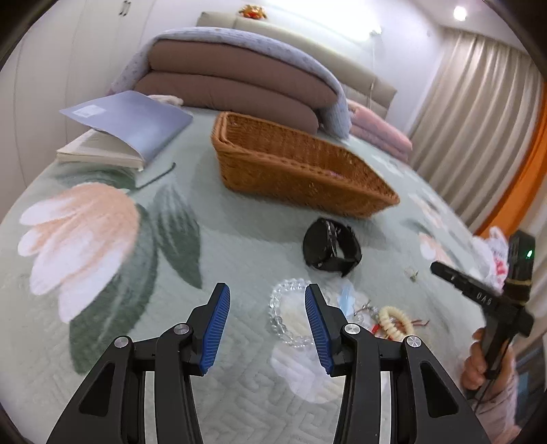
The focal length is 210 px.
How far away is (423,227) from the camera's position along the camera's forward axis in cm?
43.3

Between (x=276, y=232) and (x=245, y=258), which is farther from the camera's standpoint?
(x=276, y=232)

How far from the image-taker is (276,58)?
0.480 m

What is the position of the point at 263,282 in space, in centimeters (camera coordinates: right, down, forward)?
(-0.5, 4.1, 17.6)

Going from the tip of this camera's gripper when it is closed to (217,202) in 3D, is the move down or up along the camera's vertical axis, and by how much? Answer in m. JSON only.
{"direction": "up", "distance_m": 0.071}

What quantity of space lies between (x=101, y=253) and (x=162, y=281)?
0.063 m

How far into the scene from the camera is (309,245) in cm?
21.4

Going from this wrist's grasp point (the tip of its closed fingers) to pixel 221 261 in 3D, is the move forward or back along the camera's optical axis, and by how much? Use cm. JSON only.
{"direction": "forward", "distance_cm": 4.7}

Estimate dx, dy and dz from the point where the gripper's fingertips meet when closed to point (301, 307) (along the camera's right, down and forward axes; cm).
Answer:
(2.8, 2.8, 3.9)

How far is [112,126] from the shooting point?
0.205 m

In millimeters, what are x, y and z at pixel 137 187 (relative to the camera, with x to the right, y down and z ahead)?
(-151, -53, 205)

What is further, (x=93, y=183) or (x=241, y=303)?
(x=93, y=183)

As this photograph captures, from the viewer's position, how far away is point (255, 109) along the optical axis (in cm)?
56.2

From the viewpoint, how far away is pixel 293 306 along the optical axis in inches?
6.60

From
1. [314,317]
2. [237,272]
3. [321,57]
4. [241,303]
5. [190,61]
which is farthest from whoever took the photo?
[321,57]

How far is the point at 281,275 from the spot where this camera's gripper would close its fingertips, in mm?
60

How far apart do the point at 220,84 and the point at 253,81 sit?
0.331 feet

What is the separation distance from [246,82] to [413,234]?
607 mm

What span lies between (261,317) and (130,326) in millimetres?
97

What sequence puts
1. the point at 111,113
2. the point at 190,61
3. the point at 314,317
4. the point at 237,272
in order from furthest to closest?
the point at 190,61 → the point at 111,113 → the point at 237,272 → the point at 314,317

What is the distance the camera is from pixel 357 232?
0.950ft

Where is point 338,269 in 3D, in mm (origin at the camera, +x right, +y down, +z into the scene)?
(70, 36, 203)

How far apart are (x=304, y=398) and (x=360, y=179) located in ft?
1.198

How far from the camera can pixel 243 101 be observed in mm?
534

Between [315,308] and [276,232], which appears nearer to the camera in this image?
[315,308]

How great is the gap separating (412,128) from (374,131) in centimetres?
120.1

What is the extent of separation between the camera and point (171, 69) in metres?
0.420
